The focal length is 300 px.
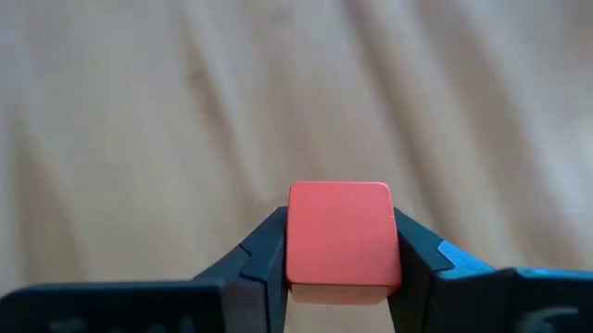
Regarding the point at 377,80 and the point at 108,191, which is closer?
the point at 108,191

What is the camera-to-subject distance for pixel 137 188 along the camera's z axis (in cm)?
16.1

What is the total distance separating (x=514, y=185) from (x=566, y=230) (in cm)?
4.3

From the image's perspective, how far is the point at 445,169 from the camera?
0.181m

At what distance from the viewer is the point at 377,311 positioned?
0.541 ft

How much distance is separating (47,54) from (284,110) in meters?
0.136

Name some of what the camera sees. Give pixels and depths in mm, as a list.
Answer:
- red block (341, 233): 79 mm

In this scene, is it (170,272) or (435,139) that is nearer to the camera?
(170,272)

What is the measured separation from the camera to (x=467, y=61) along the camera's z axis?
0.636 feet

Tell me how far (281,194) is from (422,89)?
0.360ft

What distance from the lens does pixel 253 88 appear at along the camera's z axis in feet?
0.577

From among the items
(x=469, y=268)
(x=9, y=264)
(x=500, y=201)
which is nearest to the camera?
(x=469, y=268)

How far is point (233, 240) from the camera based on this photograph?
162 millimetres

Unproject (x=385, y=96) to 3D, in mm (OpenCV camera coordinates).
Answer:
(52, -44, 184)

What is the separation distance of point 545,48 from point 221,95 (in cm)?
21.7

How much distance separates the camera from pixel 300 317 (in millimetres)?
160

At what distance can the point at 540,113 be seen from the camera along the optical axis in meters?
0.194

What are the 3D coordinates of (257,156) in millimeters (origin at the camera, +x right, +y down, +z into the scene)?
(-25, -6, 170)
